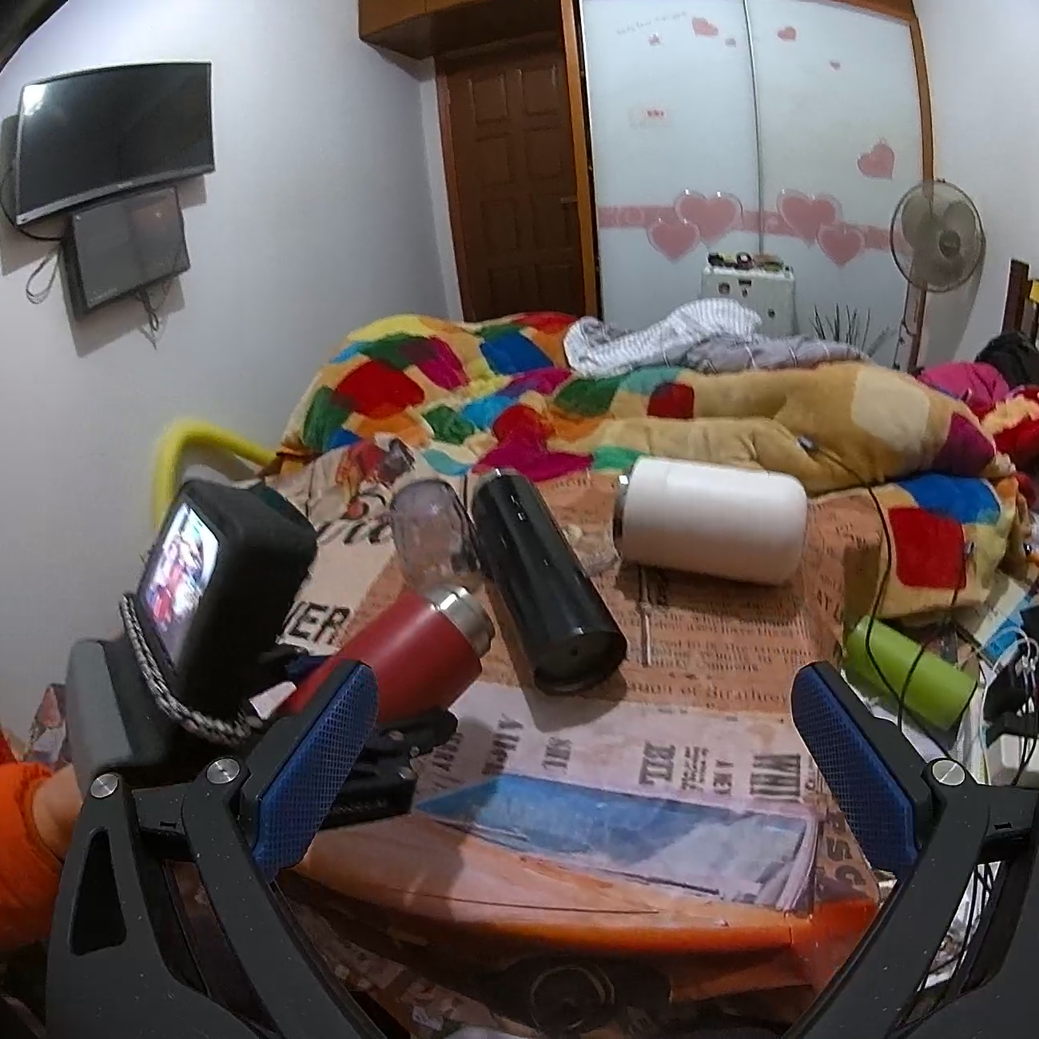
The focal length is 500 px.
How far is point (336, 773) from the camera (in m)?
0.089
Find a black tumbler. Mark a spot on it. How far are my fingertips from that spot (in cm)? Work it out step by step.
Where the fingertips would meet: pixel (583, 664), depth ~ 12.9 cm
Black tumbler: pixel (571, 636), depth ~ 28.2 cm
Ahead = object depth - fingertip depth = 28.2 - 12.9 = 15.3 cm
Right of the fingertips ~ -0.6 cm
Down from the fingertips ~ 2.6 cm
Total distance = sqrt(ahead**2 + right**2 + down**2) = sqrt(15.3**2 + (-0.6)**2 + 2.6**2) = 15.5 cm
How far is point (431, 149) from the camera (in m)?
2.183
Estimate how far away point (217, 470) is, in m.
1.283
